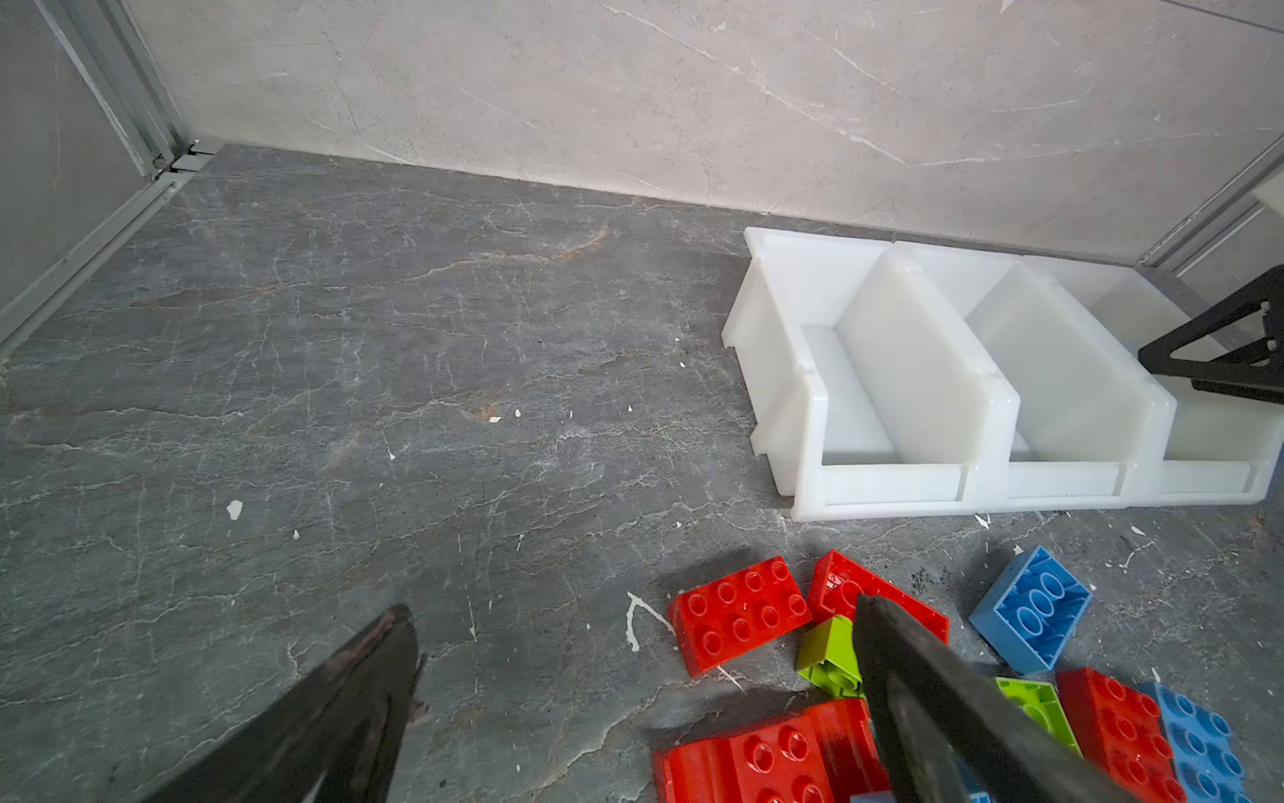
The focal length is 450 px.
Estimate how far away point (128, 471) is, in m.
0.225
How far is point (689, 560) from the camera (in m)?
0.247
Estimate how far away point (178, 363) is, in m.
0.265
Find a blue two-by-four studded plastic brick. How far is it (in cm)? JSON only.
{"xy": [1027, 614], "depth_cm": 24.4}
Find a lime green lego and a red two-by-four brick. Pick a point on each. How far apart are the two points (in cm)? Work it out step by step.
Lime green lego: at (826, 656), depth ≈ 19.9 cm
Red two-by-four brick: at (751, 606), depth ≈ 21.9 cm
Offset across the image ≈ 3.1 cm
Depth offset = 21.9 - 19.9 = 2.0 cm
Total distance = √(offset across the image² + depth offset²) = √(3.1² + 2.0²) = 3.7 cm
